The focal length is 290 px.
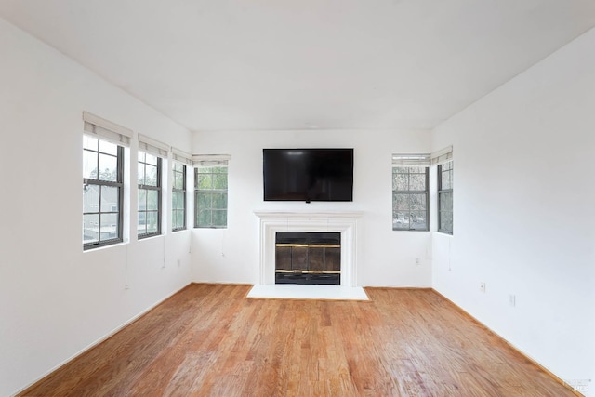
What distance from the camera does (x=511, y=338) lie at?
9.36ft

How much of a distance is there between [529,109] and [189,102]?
3.59m

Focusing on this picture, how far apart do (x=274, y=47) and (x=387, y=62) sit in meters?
0.98

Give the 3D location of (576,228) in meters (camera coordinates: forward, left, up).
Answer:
(2.19, -2.09, -0.22)

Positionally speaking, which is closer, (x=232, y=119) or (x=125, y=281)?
(x=125, y=281)

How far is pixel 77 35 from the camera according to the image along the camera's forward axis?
7.07ft

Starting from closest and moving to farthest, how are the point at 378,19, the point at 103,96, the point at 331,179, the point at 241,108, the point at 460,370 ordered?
the point at 378,19 < the point at 460,370 < the point at 103,96 < the point at 241,108 < the point at 331,179

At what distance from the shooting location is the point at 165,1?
1.76 m

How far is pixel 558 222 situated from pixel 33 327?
4.13 meters

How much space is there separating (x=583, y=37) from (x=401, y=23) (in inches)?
54.5

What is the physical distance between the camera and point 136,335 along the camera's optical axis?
3.03 meters

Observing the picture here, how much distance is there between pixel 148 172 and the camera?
395cm

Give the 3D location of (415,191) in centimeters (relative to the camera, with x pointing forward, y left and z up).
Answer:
(490, -197, 11)

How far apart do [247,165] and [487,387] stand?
13.4 ft

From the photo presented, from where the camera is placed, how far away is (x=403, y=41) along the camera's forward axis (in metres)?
2.18

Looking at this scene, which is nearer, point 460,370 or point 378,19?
point 378,19

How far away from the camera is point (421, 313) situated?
3684 mm

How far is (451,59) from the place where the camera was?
96.7 inches

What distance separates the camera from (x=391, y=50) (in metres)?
2.32

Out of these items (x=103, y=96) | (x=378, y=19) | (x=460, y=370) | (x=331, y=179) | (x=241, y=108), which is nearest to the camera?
(x=378, y=19)

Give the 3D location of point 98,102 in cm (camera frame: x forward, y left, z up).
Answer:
(285, 194, 93)

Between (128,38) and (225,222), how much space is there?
10.8ft
